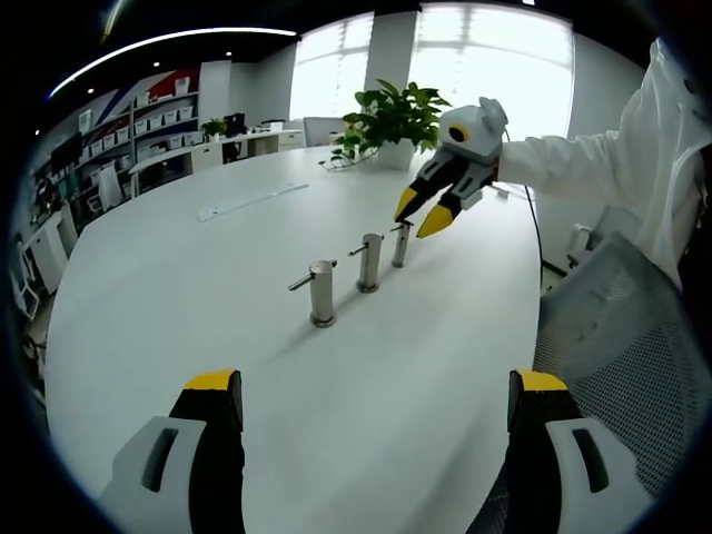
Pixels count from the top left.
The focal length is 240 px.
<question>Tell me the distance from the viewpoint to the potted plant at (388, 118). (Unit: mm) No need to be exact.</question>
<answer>708 mm.</answer>
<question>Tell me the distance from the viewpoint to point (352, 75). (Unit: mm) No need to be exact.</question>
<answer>2430 mm.</answer>
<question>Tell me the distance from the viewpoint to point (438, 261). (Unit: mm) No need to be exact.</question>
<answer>338 mm.</answer>
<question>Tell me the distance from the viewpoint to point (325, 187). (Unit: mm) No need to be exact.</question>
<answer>572 mm.</answer>
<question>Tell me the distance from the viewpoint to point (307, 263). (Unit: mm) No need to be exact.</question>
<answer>303 mm.</answer>
